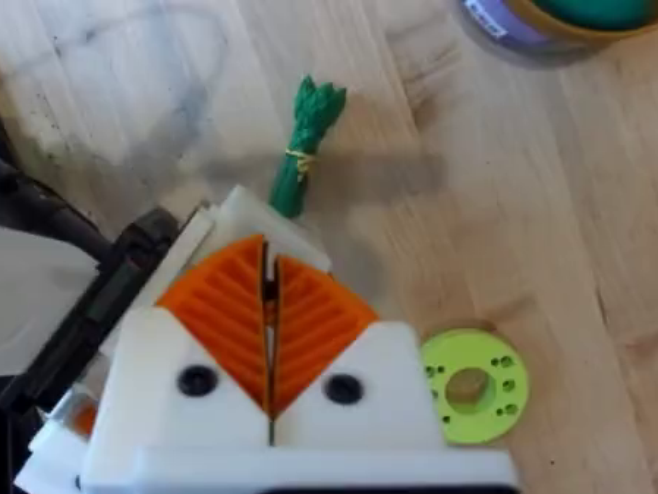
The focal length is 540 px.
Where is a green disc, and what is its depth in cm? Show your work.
Location: (463, 351)
Edges: (464, 329), (494, 438)
Apparent size = sqrt((494 - 464)^2 + (438 - 329)^2) = 113 px
True size ≈ 8.8 cm
Distance = focal length * true size / apparent size = 540 * 8.8 / 113 = 42.1 cm
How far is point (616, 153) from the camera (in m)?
0.391
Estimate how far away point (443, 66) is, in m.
0.386
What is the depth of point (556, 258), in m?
0.404
